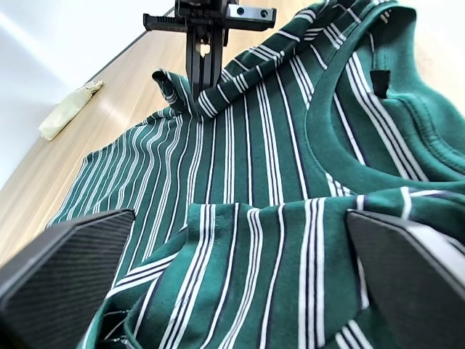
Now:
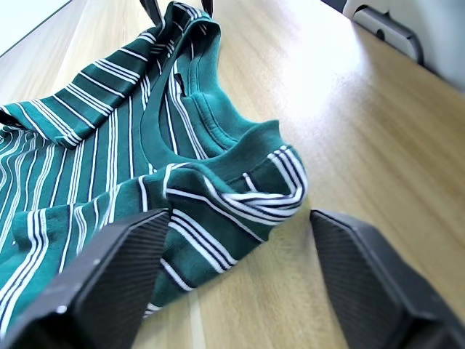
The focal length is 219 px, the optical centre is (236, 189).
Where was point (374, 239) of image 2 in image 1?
on the gripper
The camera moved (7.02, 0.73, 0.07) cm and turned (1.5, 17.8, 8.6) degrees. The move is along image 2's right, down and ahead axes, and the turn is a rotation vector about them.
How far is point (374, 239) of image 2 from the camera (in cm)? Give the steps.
Match in image 1: it moves with the camera, so can't triangulate
Estimated depth ≈ 6.5 cm
